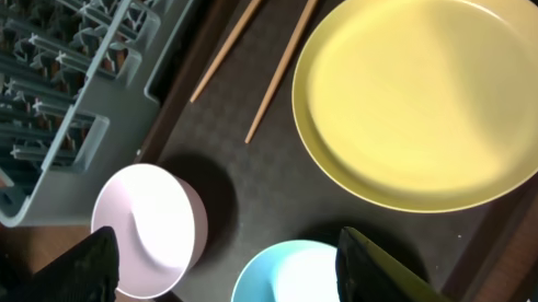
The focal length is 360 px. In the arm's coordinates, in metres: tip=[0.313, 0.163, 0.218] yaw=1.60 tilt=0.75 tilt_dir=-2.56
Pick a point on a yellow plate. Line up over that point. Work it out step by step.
Yellow plate: at (434, 95)
Spot straight below the gripper: (342, 219)
Offset right in the picture ≈ 0.075 m
Offset up in the picture ≈ 0.096 m
Picture right, in the arm's axes = (cos(yaw), sin(yaw)) = (cos(1.60), sin(1.60)) = (-0.029, 1.000)
Picture up, in the arm's axes = (-sin(yaw), cos(yaw)) = (-1.000, -0.029)
Move = offset right × picture right + offset up × picture up = 0.075 × (-0.029, 1.000) + 0.096 × (-1.000, -0.029) = (-0.098, 0.072) m
New position = tip + move = (0.313, 0.163) + (-0.098, 0.072) = (0.215, 0.235) m
Length of the move = √((-0.098)² + 0.072²) = 0.122 m
Lined up before the move (within 0.02 m)? 0.122 ≥ 0.02, so no
